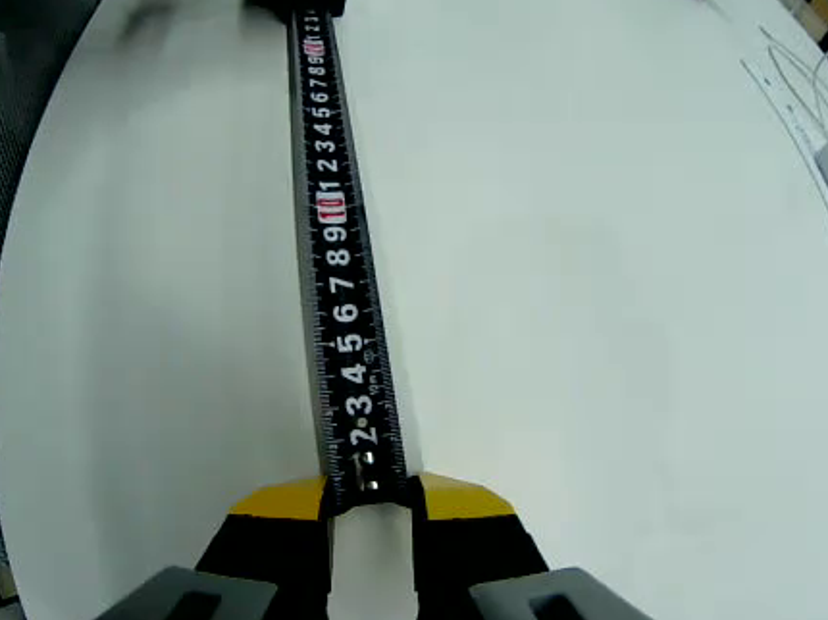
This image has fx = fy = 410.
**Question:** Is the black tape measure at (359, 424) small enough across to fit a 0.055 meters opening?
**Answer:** yes

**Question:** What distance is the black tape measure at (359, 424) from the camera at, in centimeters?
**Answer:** It's roughly 12.0 centimeters from the lens.

